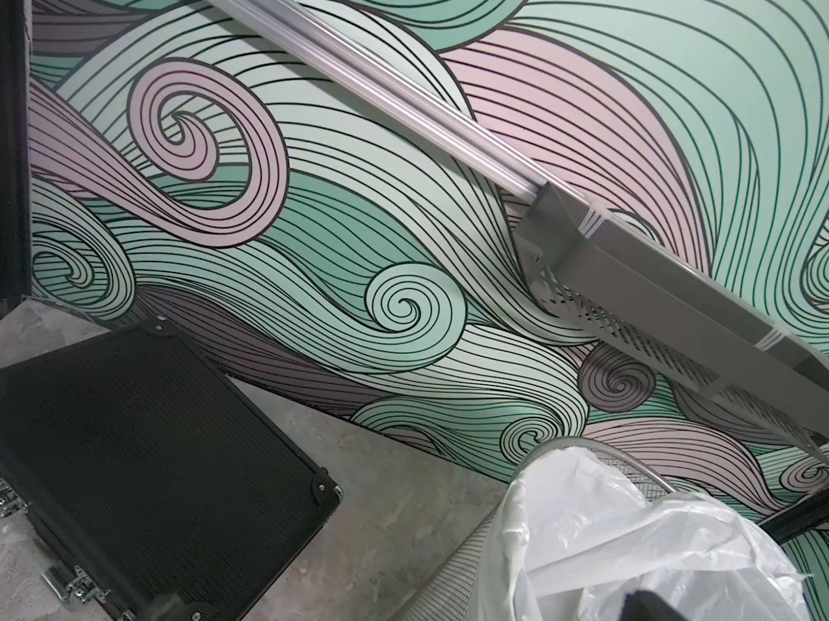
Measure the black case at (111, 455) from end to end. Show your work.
Real size: about 29.8 cm
Endpoints: (17, 364), (259, 597)
Apparent size = sqrt((259 - 17)^2 + (597 - 364)^2) = 336 px
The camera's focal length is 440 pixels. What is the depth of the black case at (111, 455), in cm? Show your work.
Distance = focal length * real size / apparent size = 440 * 29.8 / 336 = 39.0 cm
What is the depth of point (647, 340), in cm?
38.2
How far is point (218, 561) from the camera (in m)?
0.374
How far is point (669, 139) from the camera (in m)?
0.434
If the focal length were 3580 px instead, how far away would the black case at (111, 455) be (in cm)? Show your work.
Distance = focal length * real size / apparent size = 3580 * 29.8 / 336 = 317.5 cm
